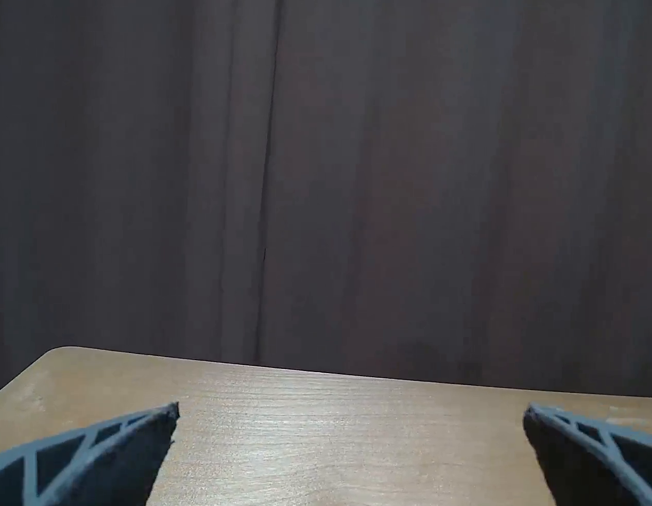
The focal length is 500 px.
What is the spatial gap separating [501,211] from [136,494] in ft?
3.063

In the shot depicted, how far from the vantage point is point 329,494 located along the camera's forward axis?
0.289 meters

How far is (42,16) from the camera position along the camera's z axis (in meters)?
0.882

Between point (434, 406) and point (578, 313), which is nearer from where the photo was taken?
point (434, 406)

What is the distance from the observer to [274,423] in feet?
1.173

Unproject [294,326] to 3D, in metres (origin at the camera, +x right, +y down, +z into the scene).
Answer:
(-0.066, 0.146, 1.011)

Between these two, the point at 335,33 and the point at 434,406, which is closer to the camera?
the point at 434,406

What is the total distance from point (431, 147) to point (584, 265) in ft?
1.278

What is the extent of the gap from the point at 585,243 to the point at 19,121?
1117 millimetres

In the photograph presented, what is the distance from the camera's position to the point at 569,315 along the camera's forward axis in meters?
0.981

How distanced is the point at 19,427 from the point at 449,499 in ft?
0.946

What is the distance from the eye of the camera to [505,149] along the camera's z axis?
906 millimetres

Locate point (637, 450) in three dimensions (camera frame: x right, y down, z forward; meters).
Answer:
(0.054, 0.034, 0.078)

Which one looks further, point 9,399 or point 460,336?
point 460,336

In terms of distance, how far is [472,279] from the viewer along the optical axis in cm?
97.5

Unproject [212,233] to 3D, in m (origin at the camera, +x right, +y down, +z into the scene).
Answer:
(-0.216, -0.039, 0.958)

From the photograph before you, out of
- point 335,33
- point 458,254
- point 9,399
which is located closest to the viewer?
point 9,399

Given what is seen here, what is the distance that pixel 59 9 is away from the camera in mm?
878

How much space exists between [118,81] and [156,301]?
418 mm

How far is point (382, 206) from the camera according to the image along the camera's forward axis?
0.945 meters

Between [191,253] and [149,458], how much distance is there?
90.3 cm

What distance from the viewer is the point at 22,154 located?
942 millimetres

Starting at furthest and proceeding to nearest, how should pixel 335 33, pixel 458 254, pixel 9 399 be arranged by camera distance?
pixel 458 254 > pixel 335 33 > pixel 9 399
